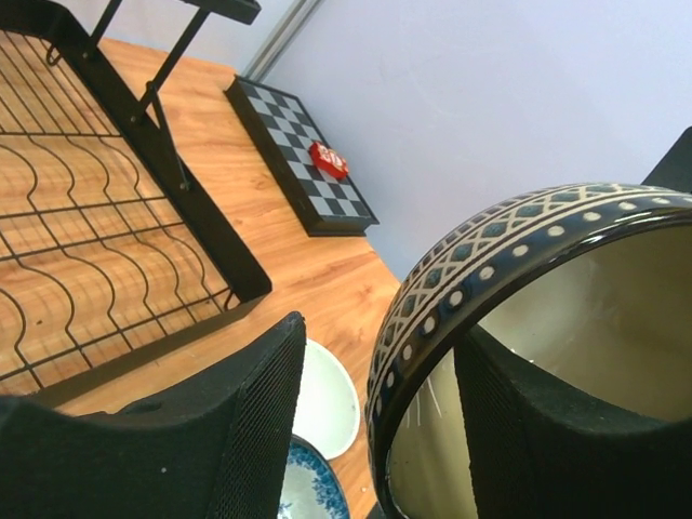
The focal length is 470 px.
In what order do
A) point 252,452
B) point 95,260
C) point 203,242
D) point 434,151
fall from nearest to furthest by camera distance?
1. point 252,452
2. point 95,260
3. point 203,242
4. point 434,151

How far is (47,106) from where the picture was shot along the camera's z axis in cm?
52.2

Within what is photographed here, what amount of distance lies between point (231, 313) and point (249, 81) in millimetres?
520

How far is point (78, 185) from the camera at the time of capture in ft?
1.582

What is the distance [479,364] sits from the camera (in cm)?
10.6

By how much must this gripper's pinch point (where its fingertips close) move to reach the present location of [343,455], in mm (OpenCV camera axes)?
(-13, 192, 354)

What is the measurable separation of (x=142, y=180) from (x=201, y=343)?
0.648 ft

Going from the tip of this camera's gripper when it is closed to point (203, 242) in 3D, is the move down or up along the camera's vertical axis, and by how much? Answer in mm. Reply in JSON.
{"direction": "up", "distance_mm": 38}

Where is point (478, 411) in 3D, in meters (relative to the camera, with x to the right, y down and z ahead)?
(0.030, 0.035, 0.104)

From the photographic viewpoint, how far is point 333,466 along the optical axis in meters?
0.484

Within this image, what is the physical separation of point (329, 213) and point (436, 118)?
0.847 ft

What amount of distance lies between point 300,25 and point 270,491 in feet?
3.044

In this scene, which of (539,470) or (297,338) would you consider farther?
(297,338)

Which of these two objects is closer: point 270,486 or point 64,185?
point 270,486

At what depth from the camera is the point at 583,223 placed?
0.085m

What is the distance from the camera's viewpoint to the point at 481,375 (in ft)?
0.336

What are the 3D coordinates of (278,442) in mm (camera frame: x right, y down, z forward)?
(-16, 43, 109)

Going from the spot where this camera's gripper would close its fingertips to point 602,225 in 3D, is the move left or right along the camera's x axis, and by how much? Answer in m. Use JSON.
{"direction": "right", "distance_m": 0.037}

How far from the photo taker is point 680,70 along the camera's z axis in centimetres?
61.7

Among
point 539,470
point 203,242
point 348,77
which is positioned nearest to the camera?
point 539,470

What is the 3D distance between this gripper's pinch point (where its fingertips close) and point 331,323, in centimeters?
48.8

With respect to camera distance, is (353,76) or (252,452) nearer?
(252,452)

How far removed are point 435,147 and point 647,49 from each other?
34.1 centimetres

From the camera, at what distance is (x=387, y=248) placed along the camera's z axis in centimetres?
88.2

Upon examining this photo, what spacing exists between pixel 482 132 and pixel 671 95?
10.74 inches

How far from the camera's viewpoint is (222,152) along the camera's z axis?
70.5cm

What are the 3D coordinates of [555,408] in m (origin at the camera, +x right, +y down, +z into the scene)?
(0.034, 0.024, 0.074)
